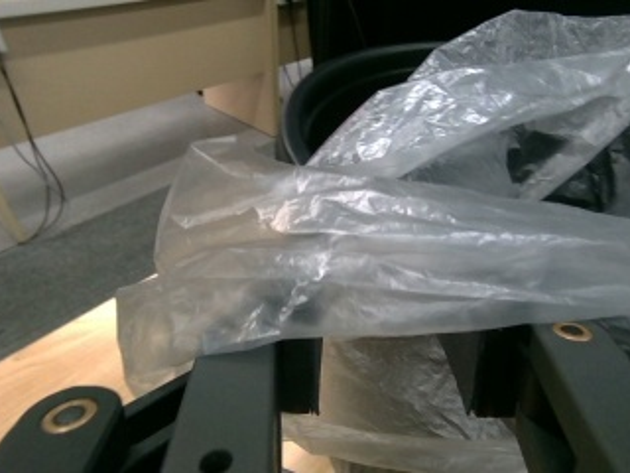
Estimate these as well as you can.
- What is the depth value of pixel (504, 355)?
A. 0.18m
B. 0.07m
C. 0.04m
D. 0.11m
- B
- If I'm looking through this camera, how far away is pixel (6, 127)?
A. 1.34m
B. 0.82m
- A
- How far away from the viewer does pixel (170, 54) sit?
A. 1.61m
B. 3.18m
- A
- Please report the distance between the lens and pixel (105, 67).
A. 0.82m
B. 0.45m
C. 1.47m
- C
